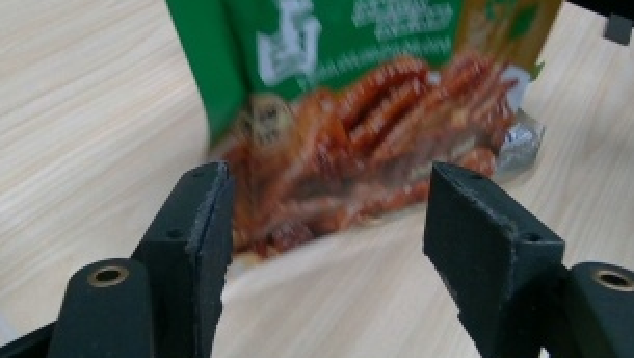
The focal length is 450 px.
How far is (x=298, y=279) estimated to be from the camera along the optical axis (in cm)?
22.8

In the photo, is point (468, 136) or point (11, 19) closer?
point (468, 136)

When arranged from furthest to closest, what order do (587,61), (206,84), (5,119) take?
(587,61) > (5,119) > (206,84)

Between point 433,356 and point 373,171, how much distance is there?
90mm

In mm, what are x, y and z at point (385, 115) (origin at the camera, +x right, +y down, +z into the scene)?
(29, -27, 196)

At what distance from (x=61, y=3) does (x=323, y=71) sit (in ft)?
0.937

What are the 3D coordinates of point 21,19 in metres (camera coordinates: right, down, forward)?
(-0.223, -0.120, 0.324)

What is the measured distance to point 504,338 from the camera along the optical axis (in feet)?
0.258

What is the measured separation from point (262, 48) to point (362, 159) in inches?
2.96

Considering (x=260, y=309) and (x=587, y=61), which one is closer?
(x=260, y=309)

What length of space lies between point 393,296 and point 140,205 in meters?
0.143

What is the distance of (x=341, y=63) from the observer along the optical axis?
0.172 meters

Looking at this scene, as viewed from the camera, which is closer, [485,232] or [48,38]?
[485,232]

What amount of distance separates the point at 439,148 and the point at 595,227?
0.398ft

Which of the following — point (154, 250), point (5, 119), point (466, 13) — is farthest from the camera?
point (5, 119)

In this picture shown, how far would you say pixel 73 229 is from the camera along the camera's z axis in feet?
0.745

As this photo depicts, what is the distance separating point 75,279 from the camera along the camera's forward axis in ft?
0.214

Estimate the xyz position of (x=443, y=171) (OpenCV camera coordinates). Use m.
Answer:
(0.027, -0.002, 0.098)

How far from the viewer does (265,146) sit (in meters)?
0.179

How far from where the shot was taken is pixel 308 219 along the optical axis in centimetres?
22.3

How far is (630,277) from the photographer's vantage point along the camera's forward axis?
70 millimetres

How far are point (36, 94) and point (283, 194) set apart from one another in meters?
0.195

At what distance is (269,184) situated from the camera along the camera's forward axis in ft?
0.634
